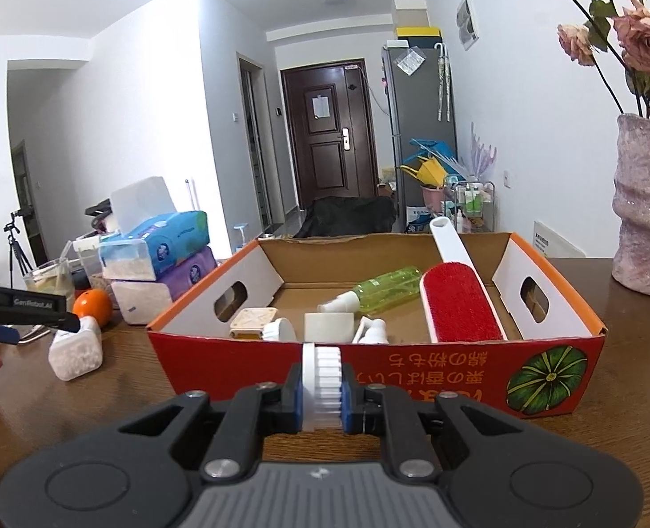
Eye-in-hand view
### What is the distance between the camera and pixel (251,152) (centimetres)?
342.3 centimetres

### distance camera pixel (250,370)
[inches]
8.2 inches

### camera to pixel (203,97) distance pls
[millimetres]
2311 millimetres

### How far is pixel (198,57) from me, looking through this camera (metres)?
2.181 metres

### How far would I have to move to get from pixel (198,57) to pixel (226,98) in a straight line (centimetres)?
56.7 centimetres

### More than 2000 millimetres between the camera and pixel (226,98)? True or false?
True

